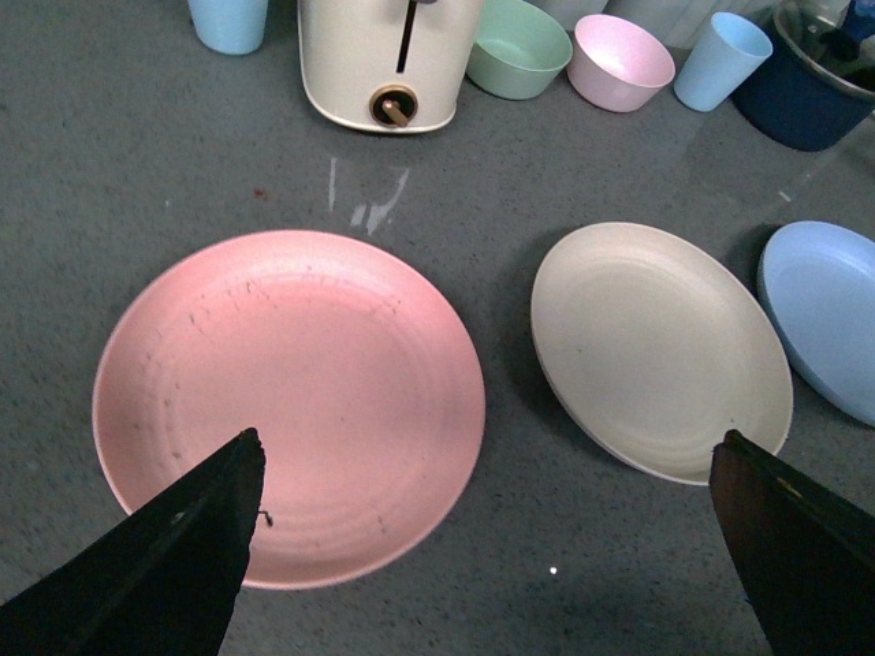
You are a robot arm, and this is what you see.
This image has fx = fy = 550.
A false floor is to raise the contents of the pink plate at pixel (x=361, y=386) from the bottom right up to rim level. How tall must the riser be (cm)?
2.6 centimetres.
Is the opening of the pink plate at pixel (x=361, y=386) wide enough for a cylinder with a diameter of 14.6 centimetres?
Yes.
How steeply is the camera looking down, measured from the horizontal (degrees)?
56°.
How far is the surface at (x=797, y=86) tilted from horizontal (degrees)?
87°.
